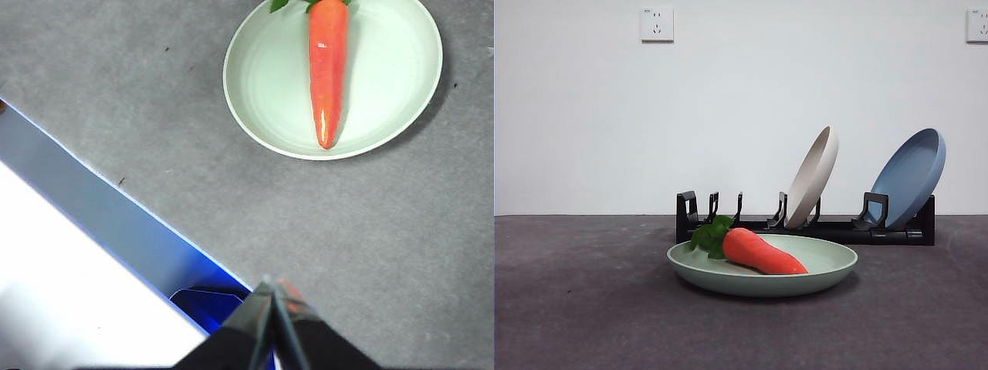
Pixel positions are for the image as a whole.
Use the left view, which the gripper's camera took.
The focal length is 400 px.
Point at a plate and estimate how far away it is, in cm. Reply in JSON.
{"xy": [383, 80], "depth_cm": 37.3}
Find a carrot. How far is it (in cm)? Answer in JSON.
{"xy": [328, 66], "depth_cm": 35.6}
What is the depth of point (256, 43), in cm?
40.6
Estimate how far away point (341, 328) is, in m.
0.319
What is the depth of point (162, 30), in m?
0.450
